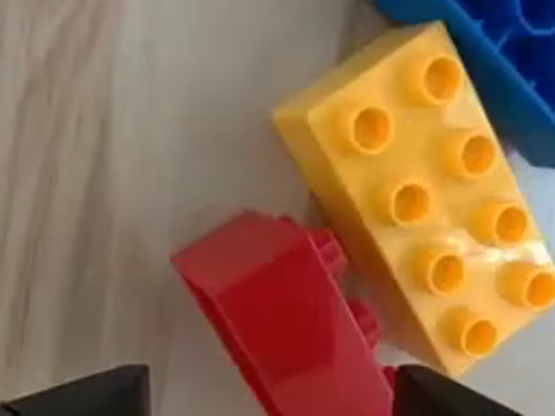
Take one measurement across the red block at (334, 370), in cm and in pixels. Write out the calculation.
Real span ≈ 2.3 cm
Endpoints: (266, 413), (375, 346)
Span in the image = √((375 − 266)² + (413 − 346)²) = 128 px
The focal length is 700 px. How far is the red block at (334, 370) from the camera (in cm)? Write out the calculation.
Distance from the camera = focal length × real span / span in the image = 700 × 2.3 / 128 = 12.6 cm
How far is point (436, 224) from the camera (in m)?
0.13
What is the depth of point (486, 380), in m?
0.17
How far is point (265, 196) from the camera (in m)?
0.14
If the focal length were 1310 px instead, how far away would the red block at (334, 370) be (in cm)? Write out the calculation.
Distance from the camera = focal length × real span / span in the image = 1310 × 2.3 / 128 = 23.5 cm
